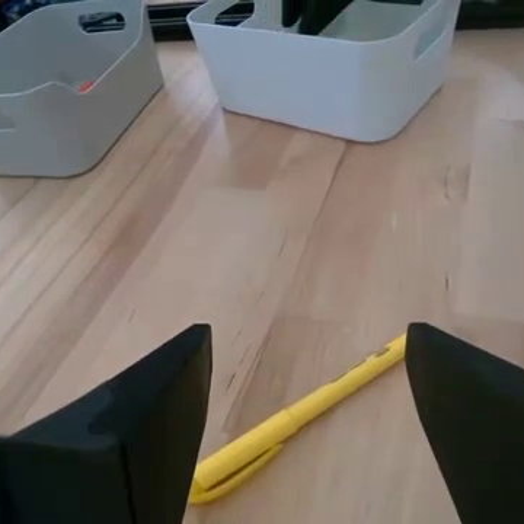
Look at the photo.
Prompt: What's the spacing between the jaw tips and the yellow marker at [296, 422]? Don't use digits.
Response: Twelve centimetres.

